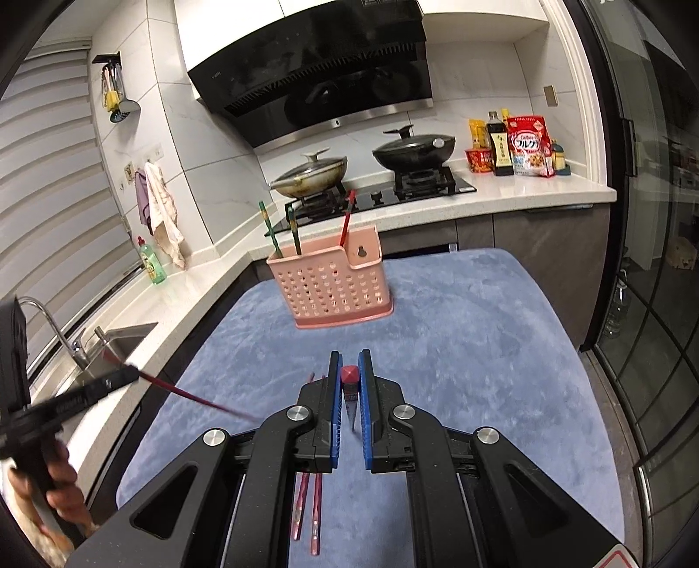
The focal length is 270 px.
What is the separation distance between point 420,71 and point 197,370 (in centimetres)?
125.0

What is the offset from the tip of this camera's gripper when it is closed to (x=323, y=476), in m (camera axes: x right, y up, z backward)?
(-0.032, -0.167, -0.121)

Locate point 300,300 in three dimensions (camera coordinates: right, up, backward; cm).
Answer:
(-9.0, -1.2, -47.1)

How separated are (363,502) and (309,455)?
0.227 meters

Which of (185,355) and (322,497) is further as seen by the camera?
(185,355)

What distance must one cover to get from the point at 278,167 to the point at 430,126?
781 mm

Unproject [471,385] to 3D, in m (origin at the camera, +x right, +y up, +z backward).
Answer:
(0.149, -0.114, -0.299)

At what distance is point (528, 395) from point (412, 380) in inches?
6.09

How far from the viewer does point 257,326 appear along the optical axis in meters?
0.548

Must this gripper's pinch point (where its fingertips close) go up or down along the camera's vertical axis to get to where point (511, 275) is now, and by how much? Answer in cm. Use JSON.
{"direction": "up", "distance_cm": 7.2}

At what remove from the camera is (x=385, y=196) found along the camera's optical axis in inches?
36.98

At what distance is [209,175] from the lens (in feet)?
2.864

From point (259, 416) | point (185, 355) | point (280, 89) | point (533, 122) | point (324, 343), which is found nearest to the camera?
point (259, 416)

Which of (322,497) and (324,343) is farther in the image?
(324,343)

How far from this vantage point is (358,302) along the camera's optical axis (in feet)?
1.500

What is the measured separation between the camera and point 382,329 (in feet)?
1.441

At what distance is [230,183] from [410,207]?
30.20 inches

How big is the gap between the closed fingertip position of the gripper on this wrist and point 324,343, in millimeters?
326

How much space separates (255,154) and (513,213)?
4.001ft

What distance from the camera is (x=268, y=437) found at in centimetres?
6.4

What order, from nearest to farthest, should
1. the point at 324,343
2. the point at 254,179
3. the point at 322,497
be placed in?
1. the point at 322,497
2. the point at 324,343
3. the point at 254,179

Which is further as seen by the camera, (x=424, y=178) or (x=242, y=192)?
(x=242, y=192)

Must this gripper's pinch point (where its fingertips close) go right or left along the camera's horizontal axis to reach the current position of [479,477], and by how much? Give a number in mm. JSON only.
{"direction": "right", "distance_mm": 32}

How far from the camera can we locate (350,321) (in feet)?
1.563

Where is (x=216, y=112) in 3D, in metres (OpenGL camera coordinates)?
(-0.566, 0.765, -0.846)

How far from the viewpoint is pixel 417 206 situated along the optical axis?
75.3cm

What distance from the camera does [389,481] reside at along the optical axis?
228 mm
